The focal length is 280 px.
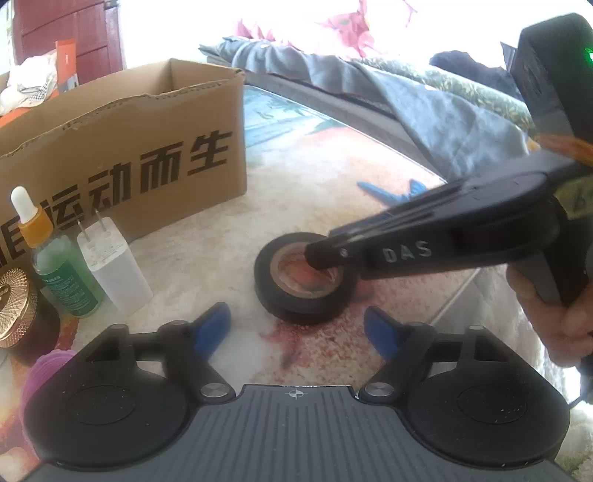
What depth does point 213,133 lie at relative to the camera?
0.179 m

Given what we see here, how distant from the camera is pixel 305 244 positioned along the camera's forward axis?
17.8 centimetres

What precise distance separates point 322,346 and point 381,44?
737mm

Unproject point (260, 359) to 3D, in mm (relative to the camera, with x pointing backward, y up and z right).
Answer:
(-139, -62, -20)

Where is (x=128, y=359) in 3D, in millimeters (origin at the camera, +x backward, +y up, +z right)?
(-67, -34, -51)

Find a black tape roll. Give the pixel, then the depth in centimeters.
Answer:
(303, 307), 14.7 centimeters

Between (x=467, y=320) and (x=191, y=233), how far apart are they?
211 mm

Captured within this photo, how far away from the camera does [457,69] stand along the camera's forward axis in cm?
56.3

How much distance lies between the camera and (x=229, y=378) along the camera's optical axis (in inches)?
5.10

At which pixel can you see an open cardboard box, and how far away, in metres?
[122,149], 0.142 metres

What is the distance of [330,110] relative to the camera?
0.476 meters

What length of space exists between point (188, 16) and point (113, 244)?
6.572 ft

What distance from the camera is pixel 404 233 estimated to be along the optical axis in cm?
9.0

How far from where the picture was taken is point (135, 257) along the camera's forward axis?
0.181 metres

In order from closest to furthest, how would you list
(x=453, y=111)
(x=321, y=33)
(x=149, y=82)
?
(x=149, y=82) → (x=453, y=111) → (x=321, y=33)

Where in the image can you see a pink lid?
(40, 367)

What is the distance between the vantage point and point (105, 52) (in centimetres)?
112.3

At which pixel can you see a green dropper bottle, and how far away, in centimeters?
(63, 267), 11.6 centimeters

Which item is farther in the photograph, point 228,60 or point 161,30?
point 161,30

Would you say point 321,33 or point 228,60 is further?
point 228,60

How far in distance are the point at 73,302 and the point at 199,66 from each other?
223mm

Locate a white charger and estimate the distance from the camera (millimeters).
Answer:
[114, 259], 123 millimeters
